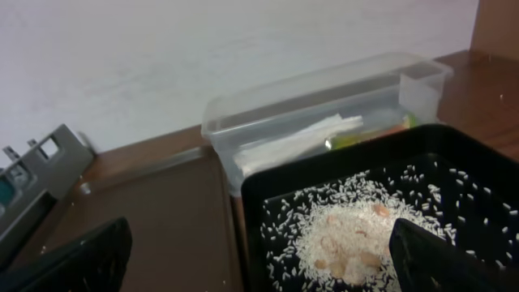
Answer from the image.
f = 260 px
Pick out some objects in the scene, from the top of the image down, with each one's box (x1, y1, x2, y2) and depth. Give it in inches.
clear plastic container: [202, 53, 453, 196], 13.1 in
black tray: [242, 125, 519, 291], 11.4 in

